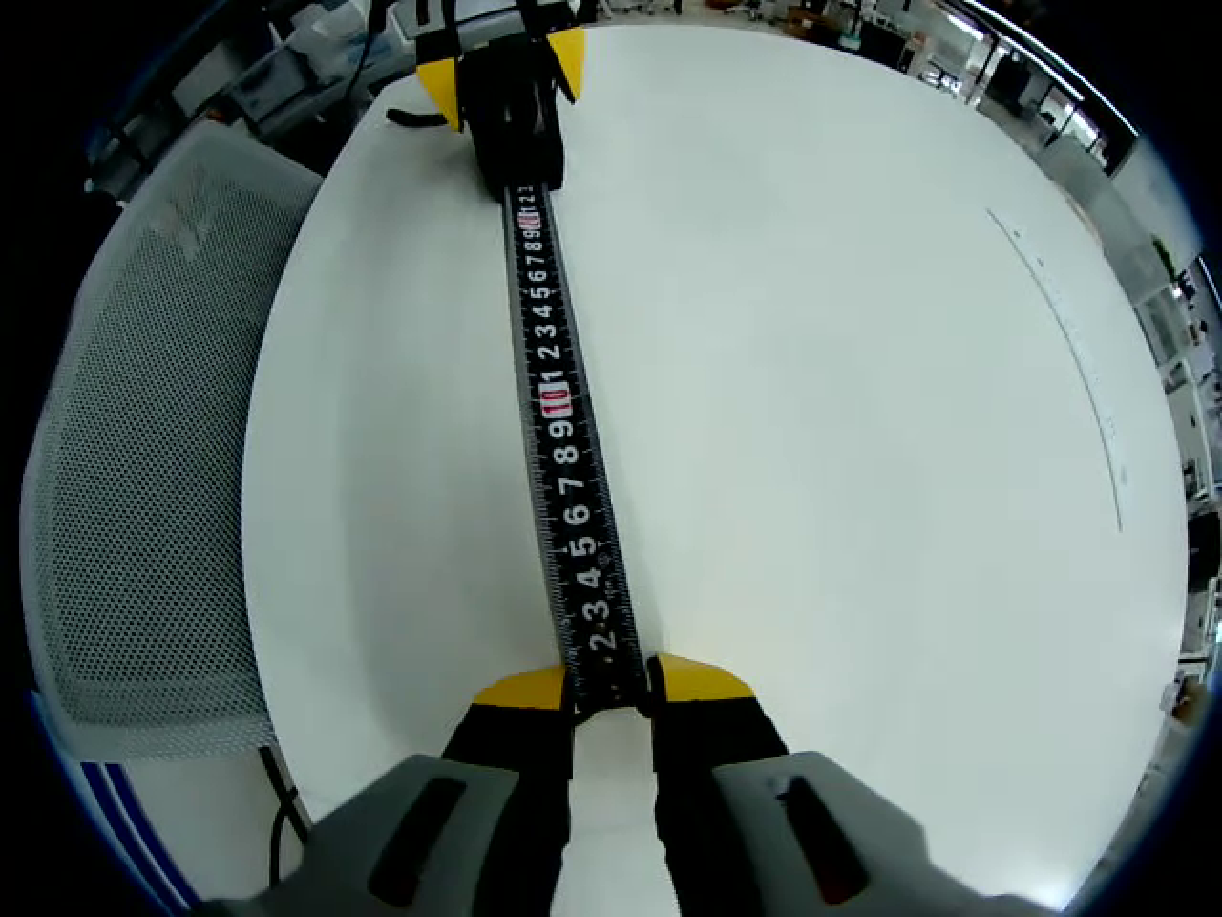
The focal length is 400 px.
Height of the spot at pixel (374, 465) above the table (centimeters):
0.0
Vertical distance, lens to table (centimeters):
13.6
